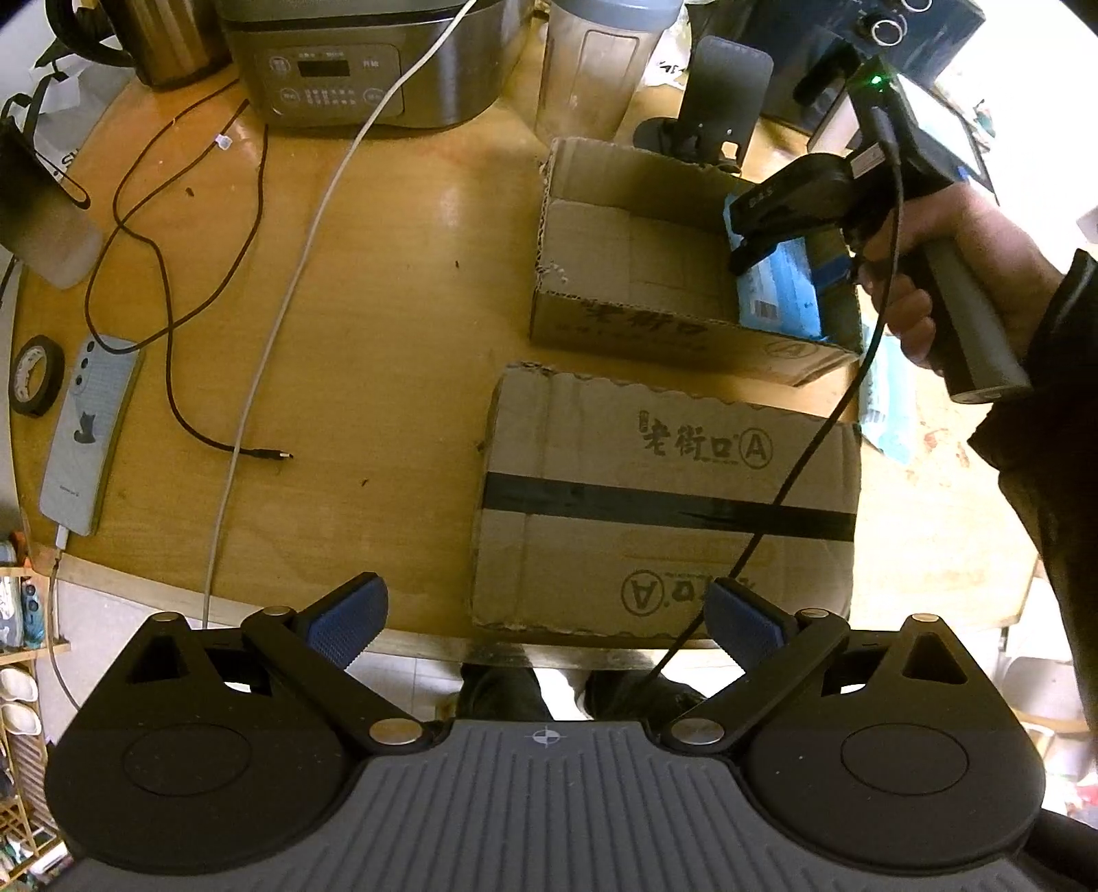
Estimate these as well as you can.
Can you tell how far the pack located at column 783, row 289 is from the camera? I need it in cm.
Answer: 30.2 centimeters
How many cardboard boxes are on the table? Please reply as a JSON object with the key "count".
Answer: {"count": 2}
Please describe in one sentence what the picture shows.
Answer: A wooden table holds cardboard boxes, cables, a phone and kitchen items, while a person uses a hand-held gripper to grasp a blue packet in an open box.
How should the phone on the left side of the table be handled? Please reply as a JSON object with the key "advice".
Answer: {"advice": "Unplug the cable gently before lifting the phone, hold it by its edges, and avoid dropping it."}
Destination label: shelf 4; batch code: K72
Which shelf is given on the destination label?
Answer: The destination label gives shelf 4.
